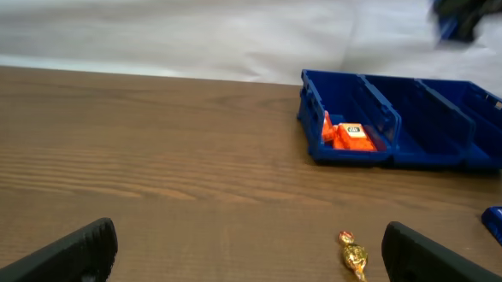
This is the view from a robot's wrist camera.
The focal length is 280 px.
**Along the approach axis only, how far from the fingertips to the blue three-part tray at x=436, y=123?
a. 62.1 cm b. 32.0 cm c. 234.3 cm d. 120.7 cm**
b

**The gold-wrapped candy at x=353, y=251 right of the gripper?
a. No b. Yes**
b

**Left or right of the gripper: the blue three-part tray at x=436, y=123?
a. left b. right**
b

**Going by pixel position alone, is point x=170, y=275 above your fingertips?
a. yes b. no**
b

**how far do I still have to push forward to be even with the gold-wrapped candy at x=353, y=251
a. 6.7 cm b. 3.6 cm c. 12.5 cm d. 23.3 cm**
c

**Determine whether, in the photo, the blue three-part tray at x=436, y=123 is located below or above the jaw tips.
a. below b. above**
b

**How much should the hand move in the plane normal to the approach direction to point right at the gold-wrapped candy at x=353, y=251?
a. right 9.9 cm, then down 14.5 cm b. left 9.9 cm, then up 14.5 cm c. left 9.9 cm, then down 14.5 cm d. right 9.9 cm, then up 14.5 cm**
a

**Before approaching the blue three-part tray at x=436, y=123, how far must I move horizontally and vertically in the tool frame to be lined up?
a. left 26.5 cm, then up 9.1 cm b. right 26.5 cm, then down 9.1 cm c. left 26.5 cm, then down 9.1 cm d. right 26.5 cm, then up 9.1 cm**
b

